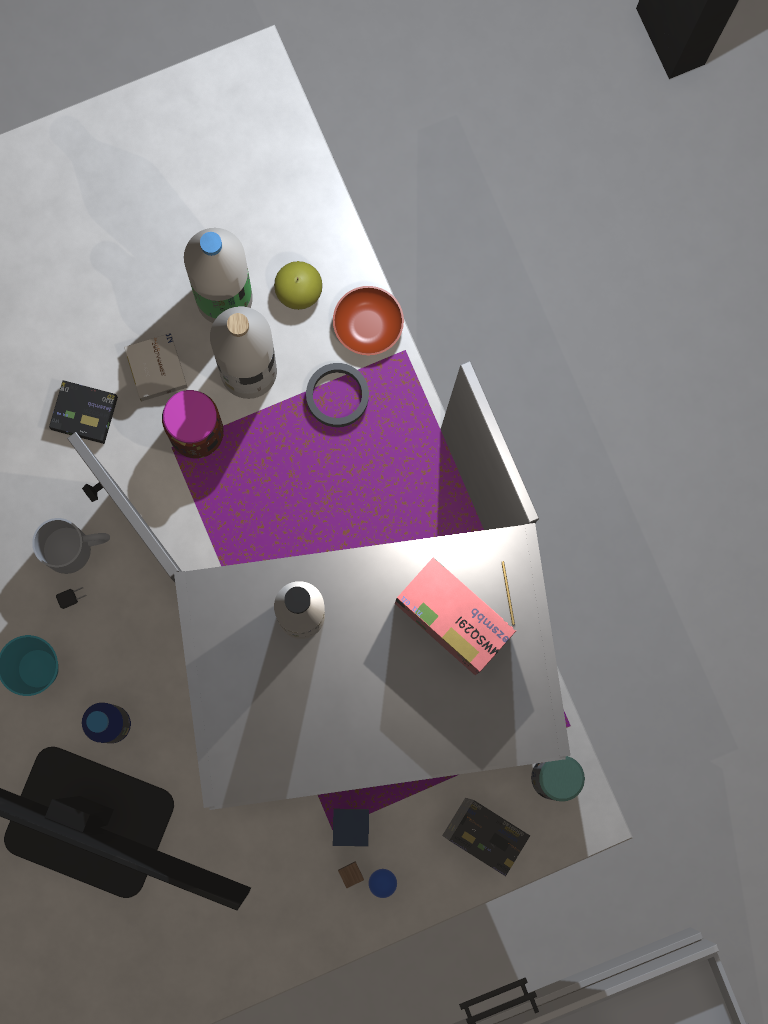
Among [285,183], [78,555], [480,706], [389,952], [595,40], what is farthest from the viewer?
[595,40]

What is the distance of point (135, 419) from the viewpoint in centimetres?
283.5

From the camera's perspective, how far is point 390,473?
2.833m

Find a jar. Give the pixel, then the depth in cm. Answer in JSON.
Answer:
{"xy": [193, 424], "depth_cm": 269.9}

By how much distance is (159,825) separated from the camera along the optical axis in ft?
9.001

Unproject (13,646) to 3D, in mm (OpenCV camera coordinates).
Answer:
(-546, 198, 2710)

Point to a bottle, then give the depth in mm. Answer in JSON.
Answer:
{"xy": [299, 609], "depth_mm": 2100}

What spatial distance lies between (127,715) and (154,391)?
494 millimetres

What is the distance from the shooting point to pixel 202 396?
2.705 meters

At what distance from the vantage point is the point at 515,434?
378.2cm

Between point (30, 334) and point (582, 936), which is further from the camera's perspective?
point (582, 936)

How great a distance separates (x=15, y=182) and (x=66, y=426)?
0.404 meters

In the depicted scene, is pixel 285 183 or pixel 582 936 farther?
pixel 582 936

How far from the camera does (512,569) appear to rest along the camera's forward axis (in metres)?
2.345

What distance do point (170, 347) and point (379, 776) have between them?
845 mm

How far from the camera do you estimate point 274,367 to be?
109.28 inches

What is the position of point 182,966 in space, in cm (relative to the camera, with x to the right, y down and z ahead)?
(-29.9, 67.4, 272.7)

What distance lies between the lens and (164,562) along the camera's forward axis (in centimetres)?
233.5

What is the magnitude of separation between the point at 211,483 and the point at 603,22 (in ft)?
5.386
